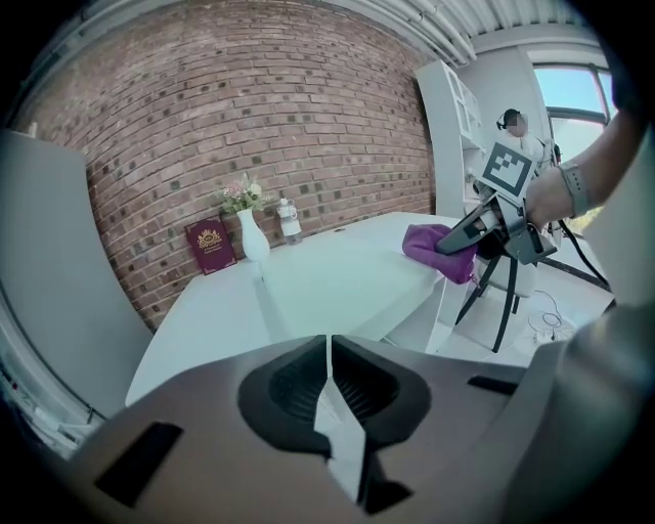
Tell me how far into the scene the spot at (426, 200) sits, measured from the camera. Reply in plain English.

Roughly 1158 millimeters.

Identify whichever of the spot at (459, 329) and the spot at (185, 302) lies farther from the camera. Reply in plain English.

It's the spot at (459, 329).

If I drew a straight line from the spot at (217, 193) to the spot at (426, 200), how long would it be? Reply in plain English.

Around 1484 millimeters, point to point.

